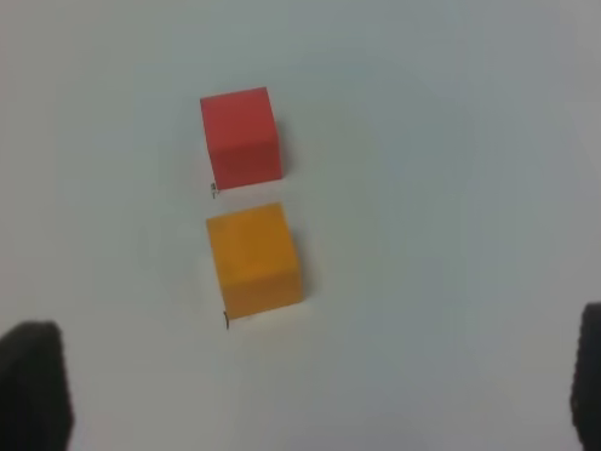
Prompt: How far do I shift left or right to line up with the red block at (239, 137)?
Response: 23 millimeters to the left

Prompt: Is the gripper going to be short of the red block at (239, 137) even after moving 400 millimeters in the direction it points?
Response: nope

